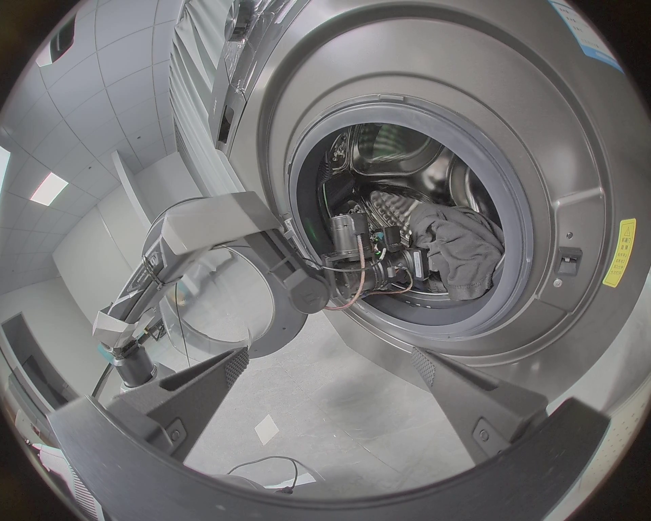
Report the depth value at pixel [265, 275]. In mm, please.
Around 351 millimeters
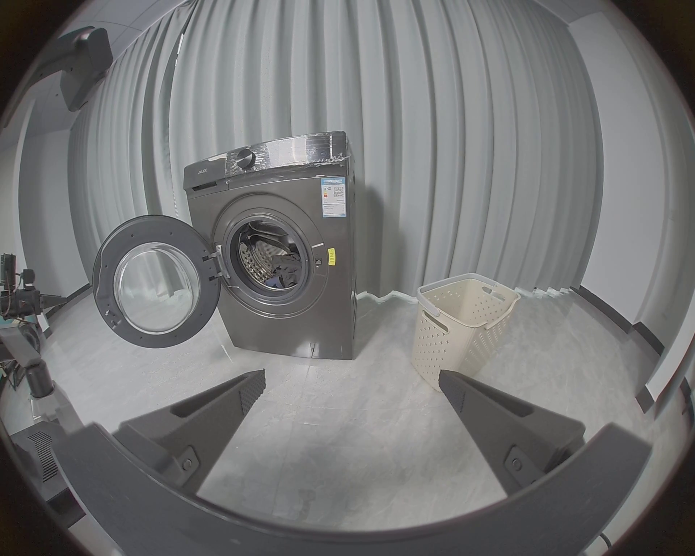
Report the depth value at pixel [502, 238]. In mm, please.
Around 1022 millimeters
